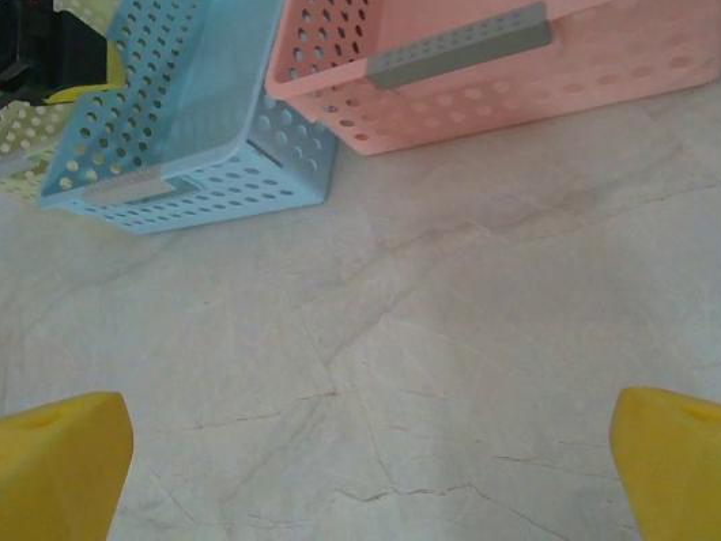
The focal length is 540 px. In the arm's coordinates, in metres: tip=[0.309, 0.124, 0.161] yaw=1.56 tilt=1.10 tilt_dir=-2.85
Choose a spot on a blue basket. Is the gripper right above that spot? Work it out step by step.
Blue basket: pixel (169, 173)
Spot straight below the gripper: (570, 487)
Error right in the image ≈ -0.162 m
Error up in the image ≈ 0.157 m
Image right, in the arm's axes = (cos(yaw), sin(yaw)) = (cos(1.56), sin(1.56)) = (0.011, 1.000)
Image up, in the arm's axes = (-sin(yaw), cos(yaw)) = (-1.000, 0.011)
Move = error right · image right + error up · image up = -0.162 · (0.011, 1.000) + 0.157 · (-1.000, 0.011) = (-0.159, -0.160) m
Target = tip + move = (0.309, 0.124) + (-0.159, -0.160) = (0.150, -0.036) m
Distance to move = √((-0.159)² + (-0.160)²) = 0.226 m
Lined up (within 0.02 m)? 0.226 ≥ 0.02, so no
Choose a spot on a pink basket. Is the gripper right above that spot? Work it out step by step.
Pink basket: pixel (450, 11)
Spot straight below the gripper: (570, 487)
Error right in the image ≈ -0.015 m
Error up in the image ≈ 0.280 m
Image right, in the arm's axes = (cos(yaw), sin(yaw)) = (cos(1.56), sin(1.56)) = (0.011, 1.000)
Image up, in the arm's axes = (-sin(yaw), cos(yaw)) = (-1.000, 0.011)
Move = error right · image right + error up · image up = -0.015 · (0.011, 1.000) + 0.280 · (-1.000, 0.011) = (-0.280, -0.012) m
Target = tip + move = (0.309, 0.124) + (-0.280, -0.012) = (0.029, 0.112) m
Distance to move = √((-0.280)² + (-0.012)²) = 0.280 m
Lined up (within 0.02 m)? 0.280 ≥ 0.02, so no
